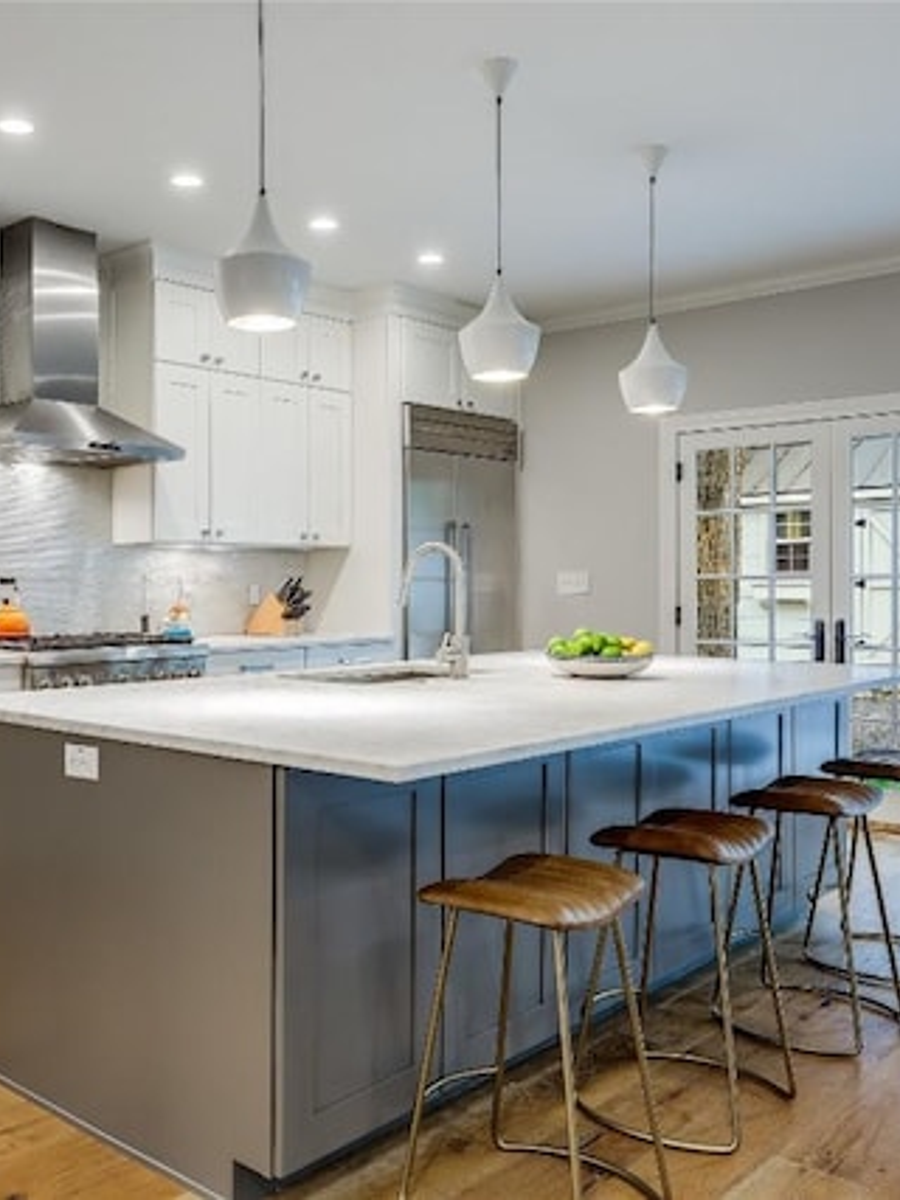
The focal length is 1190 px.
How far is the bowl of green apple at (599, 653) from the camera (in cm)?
356.6
